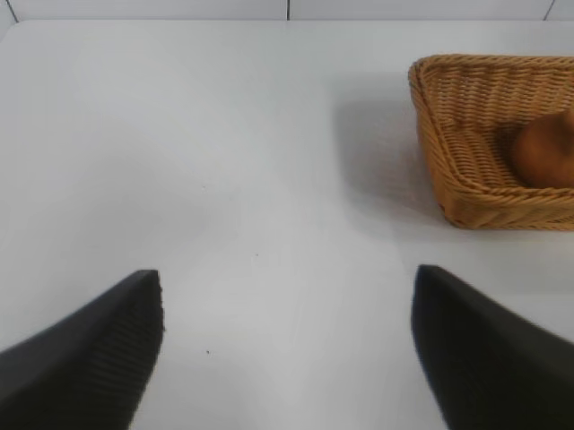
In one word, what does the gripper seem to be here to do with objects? Picking
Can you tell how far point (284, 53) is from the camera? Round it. 24 inches
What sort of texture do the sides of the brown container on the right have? A woven, wicker-like texture
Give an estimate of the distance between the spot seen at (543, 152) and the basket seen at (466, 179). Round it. 5 inches
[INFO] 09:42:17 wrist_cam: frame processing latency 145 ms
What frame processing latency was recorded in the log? 145 ms
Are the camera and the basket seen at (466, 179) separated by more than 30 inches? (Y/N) N
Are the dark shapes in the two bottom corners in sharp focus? No, they look soft and blurry.
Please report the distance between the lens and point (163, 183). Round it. 18 inches
